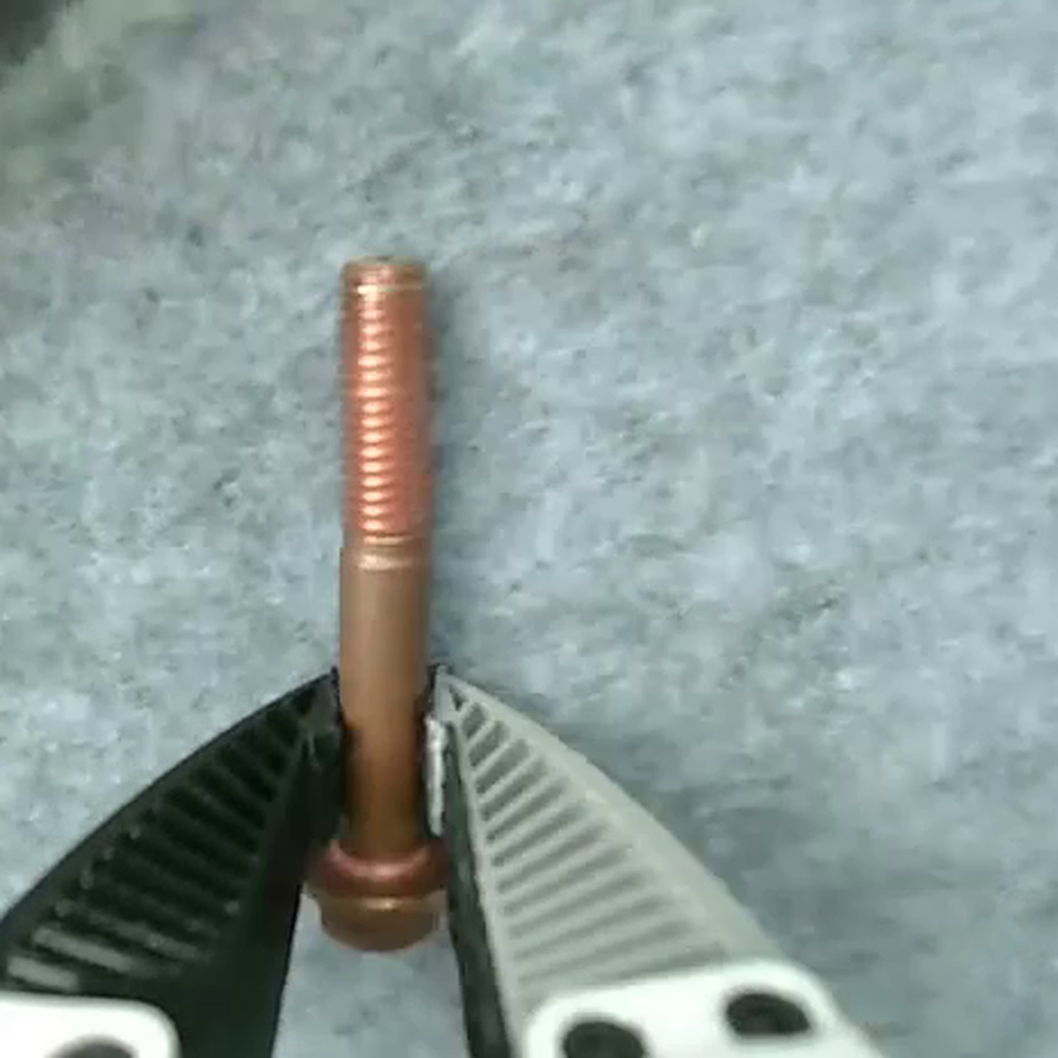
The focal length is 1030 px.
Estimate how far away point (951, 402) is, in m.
0.11
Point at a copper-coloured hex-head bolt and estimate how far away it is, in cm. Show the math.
Pixel: (379, 876)
Opposite edges: (378, 261), (378, 949)
Size in the image = 949 - 261 = 688 px
True size ≈ 7.6 cm
Depth = focal length · true size / size in the image = 1030 · 7.6 / 688 = 11.4 cm
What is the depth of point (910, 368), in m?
0.11
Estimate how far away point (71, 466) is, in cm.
11.3
